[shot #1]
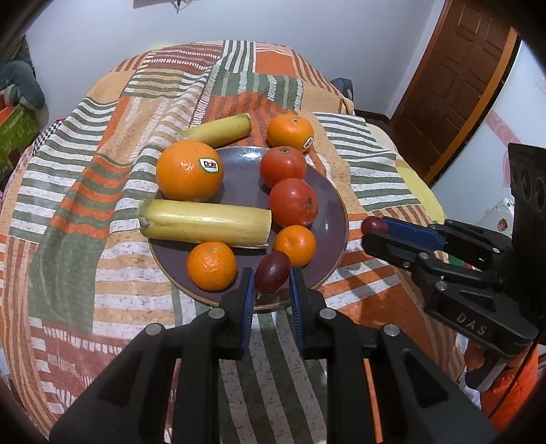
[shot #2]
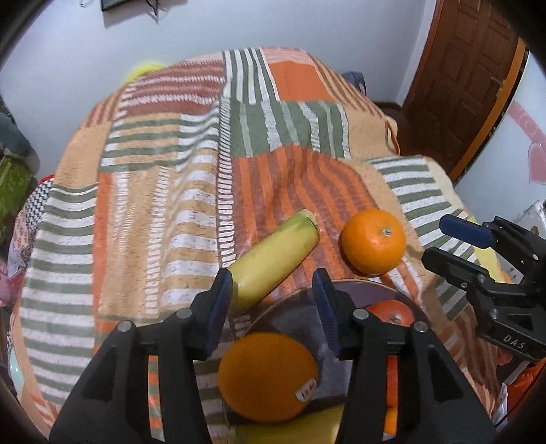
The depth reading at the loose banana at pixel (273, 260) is 6.5 inches.
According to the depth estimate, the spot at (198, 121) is 11.1 inches from the camera.
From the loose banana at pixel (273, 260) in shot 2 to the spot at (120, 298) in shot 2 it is 5.9 inches.
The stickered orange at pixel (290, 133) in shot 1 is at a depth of 9.8 inches.
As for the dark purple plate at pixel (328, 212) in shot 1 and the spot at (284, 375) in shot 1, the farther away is the dark purple plate at pixel (328, 212) in shot 1.
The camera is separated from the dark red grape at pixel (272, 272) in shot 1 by 4.4 inches.
